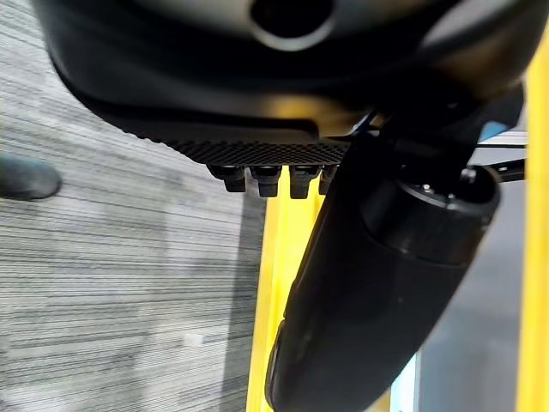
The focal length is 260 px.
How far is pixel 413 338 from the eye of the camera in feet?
0.244

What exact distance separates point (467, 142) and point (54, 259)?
1.949 ft

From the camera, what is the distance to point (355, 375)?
0.081 metres

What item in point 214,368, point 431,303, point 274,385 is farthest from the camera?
point 214,368

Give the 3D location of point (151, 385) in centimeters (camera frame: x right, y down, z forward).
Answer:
(-28.1, 35.1, 53.0)

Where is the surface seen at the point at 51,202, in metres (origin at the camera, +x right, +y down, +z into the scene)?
(-0.406, -0.020, 0.443)

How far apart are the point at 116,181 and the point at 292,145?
54.1 centimetres

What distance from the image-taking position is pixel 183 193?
0.578m

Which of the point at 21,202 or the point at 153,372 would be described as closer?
the point at 21,202

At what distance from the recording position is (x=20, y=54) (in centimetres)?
41.6

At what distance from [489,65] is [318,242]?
4.9cm

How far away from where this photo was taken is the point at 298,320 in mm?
75

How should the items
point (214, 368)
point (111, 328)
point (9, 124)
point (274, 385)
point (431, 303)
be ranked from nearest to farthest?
point (431, 303), point (274, 385), point (9, 124), point (111, 328), point (214, 368)

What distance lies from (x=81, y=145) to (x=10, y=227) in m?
0.173

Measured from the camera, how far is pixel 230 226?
2.131 ft

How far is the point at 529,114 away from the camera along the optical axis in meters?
0.253

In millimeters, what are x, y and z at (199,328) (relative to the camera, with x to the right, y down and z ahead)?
(-204, 261, 594)

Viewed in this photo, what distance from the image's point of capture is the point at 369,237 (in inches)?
2.39

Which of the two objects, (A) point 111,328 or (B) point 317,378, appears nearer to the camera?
(B) point 317,378

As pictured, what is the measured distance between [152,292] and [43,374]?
0.204 meters

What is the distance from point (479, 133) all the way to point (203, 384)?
71.8cm

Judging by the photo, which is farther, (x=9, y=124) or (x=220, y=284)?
(x=220, y=284)

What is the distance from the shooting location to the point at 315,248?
7.0 centimetres
